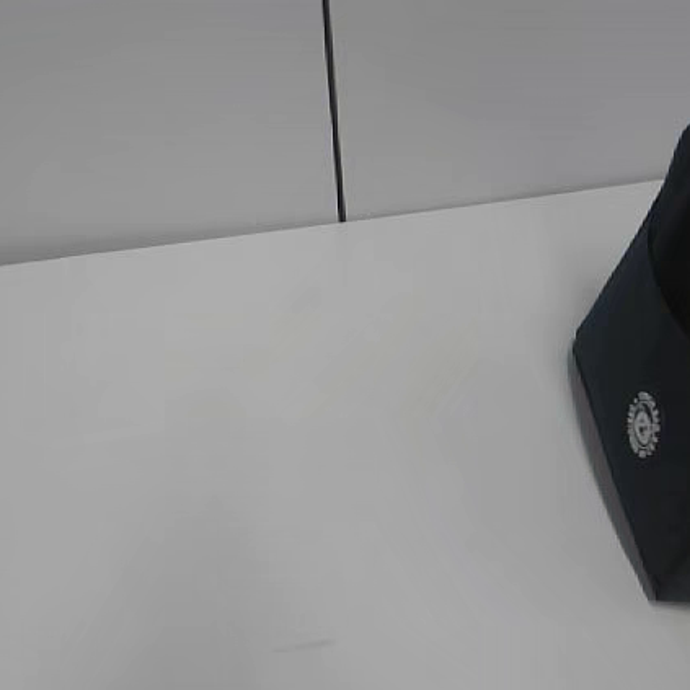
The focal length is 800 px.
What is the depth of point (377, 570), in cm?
43.5
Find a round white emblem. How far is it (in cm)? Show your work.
Location: (643, 415)
Edges: (643, 392), (643, 457)
Size in pixels = 457 - 392 = 65 px
True size ~ 3.5 cm
Depth = focal length * true size / size in pixels = 800 * 3.5 / 65 = 43.1 cm
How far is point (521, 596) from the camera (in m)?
0.419
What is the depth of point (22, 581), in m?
0.443
